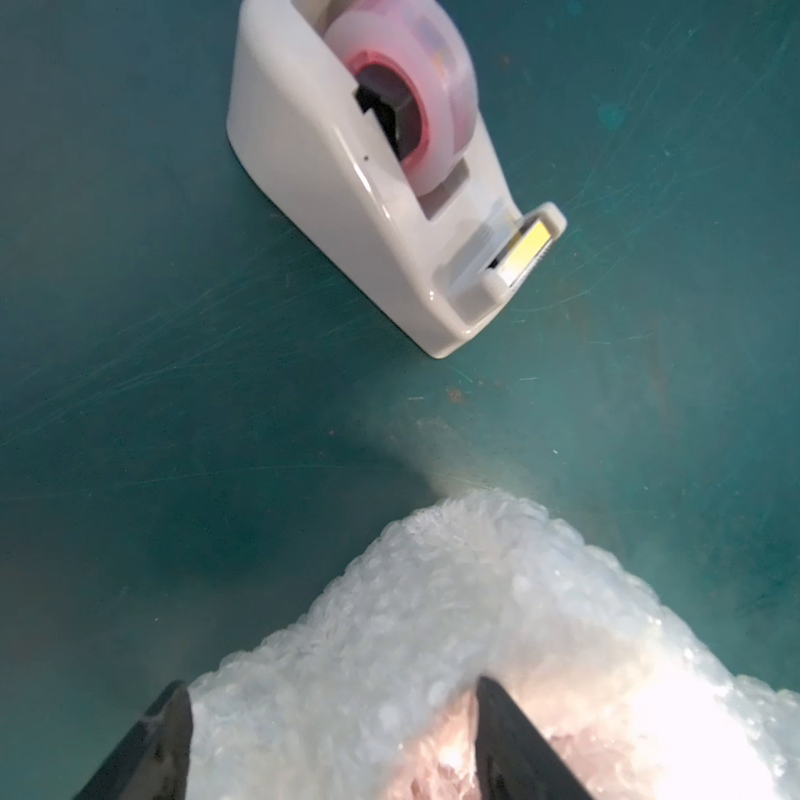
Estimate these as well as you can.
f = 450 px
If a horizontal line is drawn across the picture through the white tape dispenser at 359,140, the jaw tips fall below it.
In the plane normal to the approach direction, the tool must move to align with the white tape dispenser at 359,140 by 7 millimeters to the right and 94 millimeters up.
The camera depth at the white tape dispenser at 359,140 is 117 millimeters.
